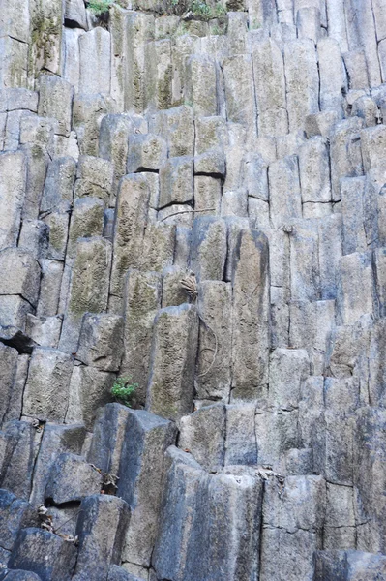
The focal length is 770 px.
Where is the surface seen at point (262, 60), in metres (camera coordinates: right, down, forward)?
(1.62, -5.33, 17.77)

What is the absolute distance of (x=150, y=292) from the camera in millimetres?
12469

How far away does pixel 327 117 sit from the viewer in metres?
16.2

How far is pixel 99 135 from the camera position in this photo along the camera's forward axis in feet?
54.0

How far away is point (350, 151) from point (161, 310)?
555 cm

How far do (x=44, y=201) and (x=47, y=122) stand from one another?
234 centimetres

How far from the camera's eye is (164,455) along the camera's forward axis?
10.4 metres

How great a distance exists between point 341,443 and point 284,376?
2.06 metres

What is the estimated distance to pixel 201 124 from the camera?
53.9 ft

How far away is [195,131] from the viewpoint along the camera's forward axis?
16.4 metres

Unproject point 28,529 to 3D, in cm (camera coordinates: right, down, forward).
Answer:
(-195, 283, 909)

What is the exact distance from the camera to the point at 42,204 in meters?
14.7

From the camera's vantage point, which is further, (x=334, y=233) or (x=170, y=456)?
(x=334, y=233)

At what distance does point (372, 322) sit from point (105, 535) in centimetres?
494

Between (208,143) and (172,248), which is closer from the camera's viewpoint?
(172,248)

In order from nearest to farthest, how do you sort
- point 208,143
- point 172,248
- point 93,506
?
point 93,506, point 172,248, point 208,143

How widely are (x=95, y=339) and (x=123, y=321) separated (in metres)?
0.60

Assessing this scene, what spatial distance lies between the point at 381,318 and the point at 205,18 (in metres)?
11.9

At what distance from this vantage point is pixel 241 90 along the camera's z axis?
1762 cm

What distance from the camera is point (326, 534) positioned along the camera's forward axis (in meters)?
9.52

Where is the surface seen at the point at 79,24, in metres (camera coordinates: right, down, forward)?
(-2.85, -6.69, 19.28)

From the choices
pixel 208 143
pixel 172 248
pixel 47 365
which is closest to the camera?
pixel 47 365
